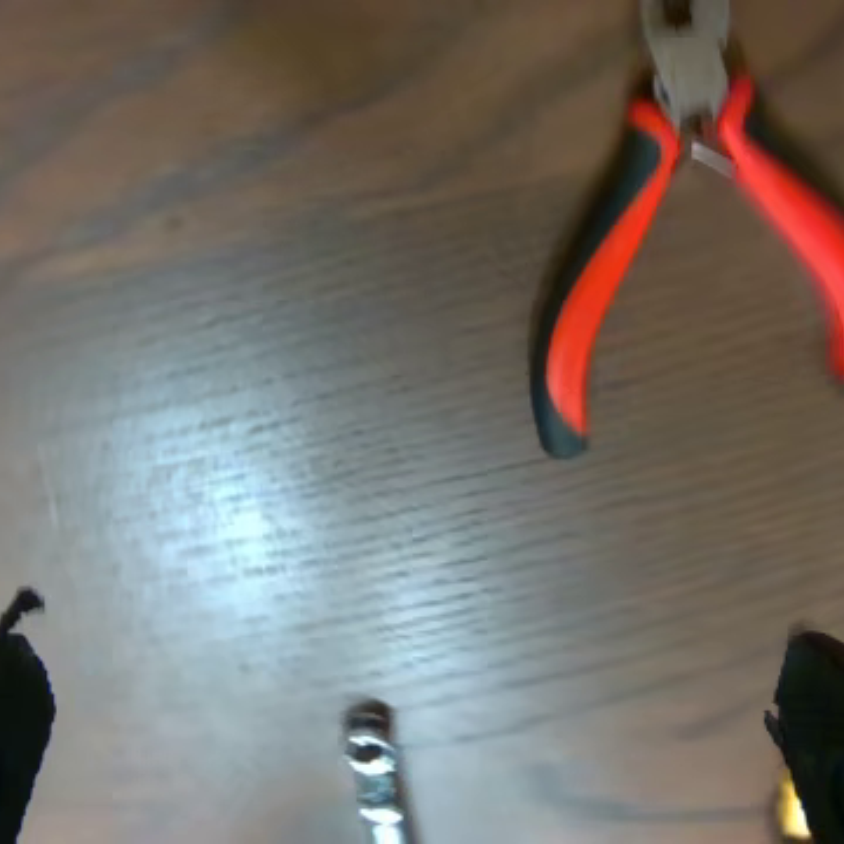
1. Relative to my gripper, is the pliers on the left or the right?
right
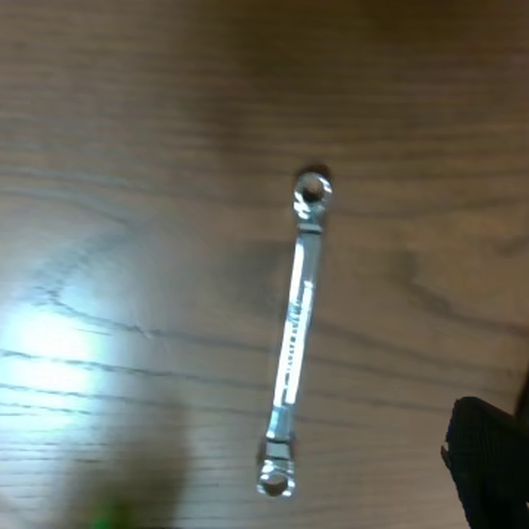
2. Relative to my gripper, is the wrench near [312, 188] on the left or the right?
right
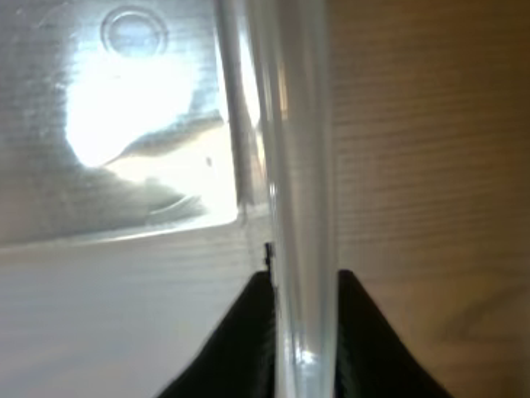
3. Relative to my gripper, is the container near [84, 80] on the left or the right?
left
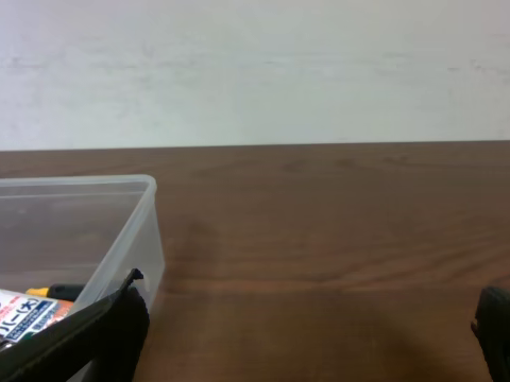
4. Relative to my gripper, is the container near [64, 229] on the left or the right?
left
